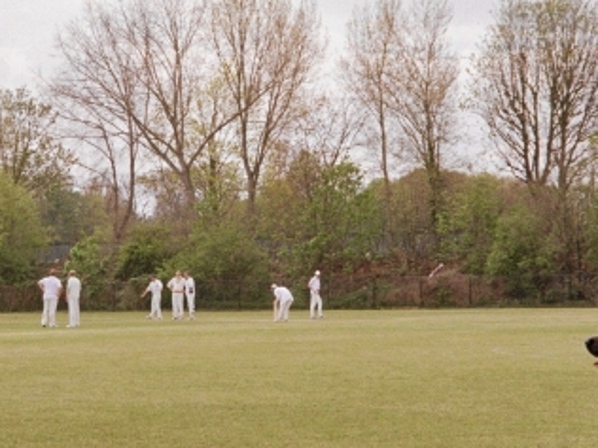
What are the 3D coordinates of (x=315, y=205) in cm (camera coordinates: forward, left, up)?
(7200, -98, 118)

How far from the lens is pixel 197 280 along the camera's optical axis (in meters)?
67.4

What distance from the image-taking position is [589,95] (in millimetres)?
70118

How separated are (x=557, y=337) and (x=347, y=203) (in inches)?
1629

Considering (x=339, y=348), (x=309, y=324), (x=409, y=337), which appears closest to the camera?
(x=339, y=348)

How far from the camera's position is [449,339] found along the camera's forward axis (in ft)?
102

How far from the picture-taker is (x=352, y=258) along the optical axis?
72277mm

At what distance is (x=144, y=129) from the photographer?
72.7 meters

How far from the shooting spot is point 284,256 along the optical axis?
71538 mm

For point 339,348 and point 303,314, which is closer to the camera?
point 339,348

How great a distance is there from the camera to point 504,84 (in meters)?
71.0

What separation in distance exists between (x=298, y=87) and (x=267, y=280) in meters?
13.2

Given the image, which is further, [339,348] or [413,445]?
[339,348]

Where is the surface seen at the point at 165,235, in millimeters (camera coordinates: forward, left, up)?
(72228, 8443, -716)

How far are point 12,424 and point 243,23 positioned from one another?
201 ft

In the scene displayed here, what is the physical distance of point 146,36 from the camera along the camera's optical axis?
73638mm

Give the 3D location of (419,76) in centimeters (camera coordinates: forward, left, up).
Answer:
(7326, -751, 928)

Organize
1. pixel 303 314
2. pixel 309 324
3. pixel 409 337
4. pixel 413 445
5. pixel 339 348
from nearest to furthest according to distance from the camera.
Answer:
pixel 413 445
pixel 339 348
pixel 409 337
pixel 309 324
pixel 303 314

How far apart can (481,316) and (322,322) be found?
28.0 ft

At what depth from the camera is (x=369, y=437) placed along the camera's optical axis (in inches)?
493

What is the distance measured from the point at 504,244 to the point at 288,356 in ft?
142

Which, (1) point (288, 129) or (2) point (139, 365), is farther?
(1) point (288, 129)

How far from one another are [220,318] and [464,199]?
2455cm
